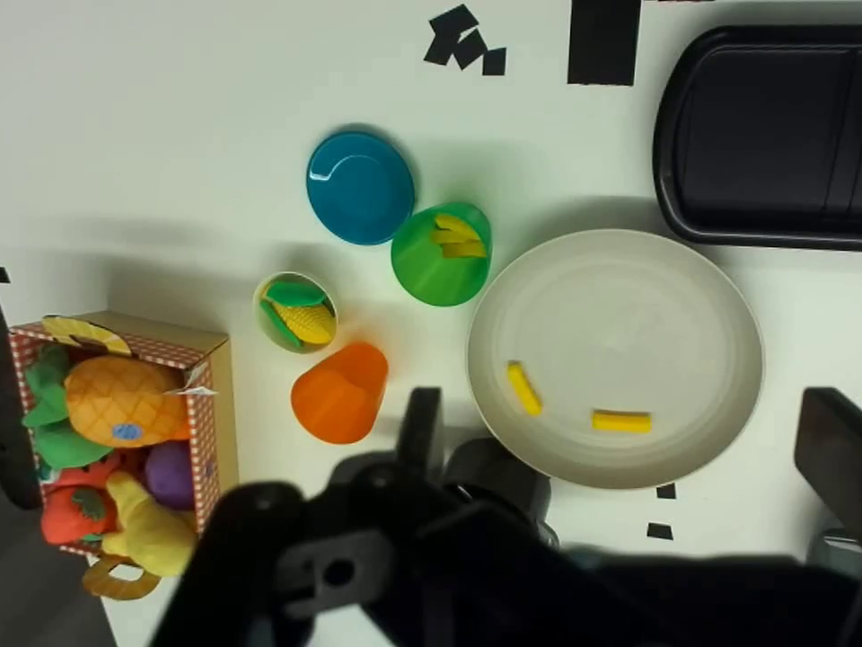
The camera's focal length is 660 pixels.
The beige plate at 611,296 is roughly 9.9 inches across.
Between the beige plate at 611,296 and the black tray at 846,135, the one closer to the camera is the black tray.
The range from the camera to the green cup at 425,275 is 21.4 inches.
